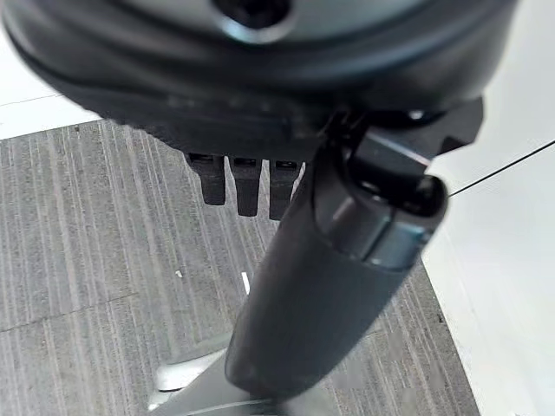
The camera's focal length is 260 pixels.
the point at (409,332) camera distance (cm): 64.9
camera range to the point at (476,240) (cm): 49.4
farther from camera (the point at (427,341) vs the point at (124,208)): point at (427,341)
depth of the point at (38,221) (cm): 48.9
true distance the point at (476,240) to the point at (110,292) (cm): 68.3
